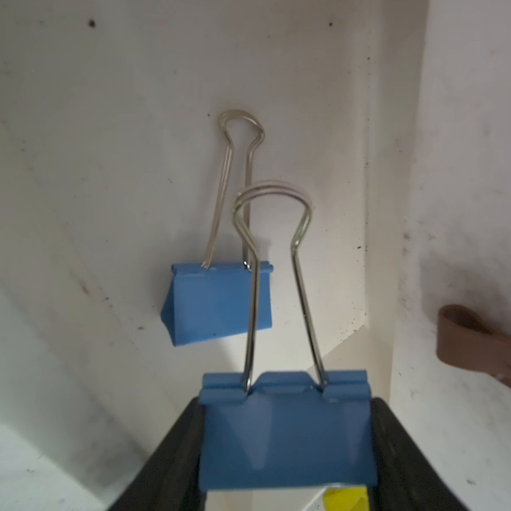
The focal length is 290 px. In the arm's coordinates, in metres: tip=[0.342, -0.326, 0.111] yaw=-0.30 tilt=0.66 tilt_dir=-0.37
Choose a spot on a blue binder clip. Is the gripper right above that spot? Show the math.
Blue binder clip: pixel (285, 436)
Spot straight below the gripper: (292, 413)
Error right in the picture ≈ -0.008 m
Error up in the picture ≈ 0.007 m, after correcting for the viewing angle (in raw pixels, the point is below the landing spot)
Picture right, in the arm's axes = (cos(yaw), sin(yaw)) = (cos(-0.30), sin(-0.30)) = (0.955, -0.296)
Picture up, in the arm's axes = (-sin(yaw), cos(yaw)) = (0.296, 0.955)
Move = error right × picture right + error up × picture up = -0.008 × (0.955, -0.296) + 0.007 × (0.296, 0.955) = (-0.006, 0.009) m
Target = tip + move = (0.342, -0.326) + (-0.006, 0.009) = (0.336, -0.317) m
Length of the move = √((-0.006)² + 0.009²) = 0.011 m
Lined up (within 0.02 m)? 0.011 < 0.02, so yes
